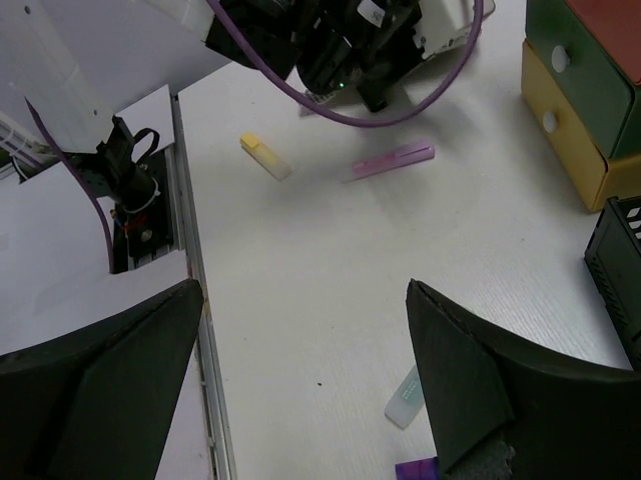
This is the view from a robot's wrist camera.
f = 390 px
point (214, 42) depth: 32.9 centimetres
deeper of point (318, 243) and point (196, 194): point (196, 194)
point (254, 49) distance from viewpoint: 32.2 centimetres
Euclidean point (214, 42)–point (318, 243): 23.3 centimetres
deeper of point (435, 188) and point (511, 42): point (511, 42)
